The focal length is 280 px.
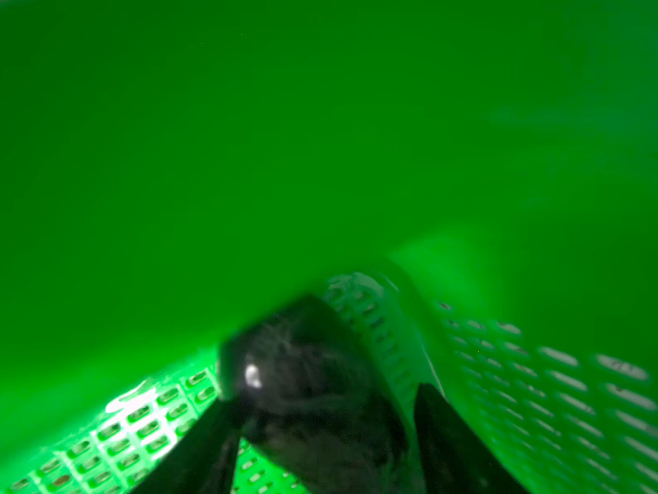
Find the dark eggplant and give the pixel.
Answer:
(305, 367)

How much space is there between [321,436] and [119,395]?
0.085 m

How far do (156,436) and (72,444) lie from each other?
2.9cm

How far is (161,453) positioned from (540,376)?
0.457ft

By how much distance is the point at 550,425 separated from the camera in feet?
0.288

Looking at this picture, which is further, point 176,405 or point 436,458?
point 176,405

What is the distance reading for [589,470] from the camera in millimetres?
82

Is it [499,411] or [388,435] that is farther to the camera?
[499,411]

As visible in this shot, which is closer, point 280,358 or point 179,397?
point 280,358

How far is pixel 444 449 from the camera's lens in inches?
2.44

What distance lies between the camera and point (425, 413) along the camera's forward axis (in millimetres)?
72

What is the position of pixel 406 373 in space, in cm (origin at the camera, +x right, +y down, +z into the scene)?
(3.4, 5.3, 12.4)

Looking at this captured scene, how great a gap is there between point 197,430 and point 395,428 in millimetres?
52

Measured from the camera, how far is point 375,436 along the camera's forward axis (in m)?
0.077

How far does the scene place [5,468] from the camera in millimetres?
102

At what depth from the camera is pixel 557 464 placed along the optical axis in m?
0.093

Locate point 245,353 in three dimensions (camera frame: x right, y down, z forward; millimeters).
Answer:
(-23, 28, 78)

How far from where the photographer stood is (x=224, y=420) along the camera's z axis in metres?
0.072
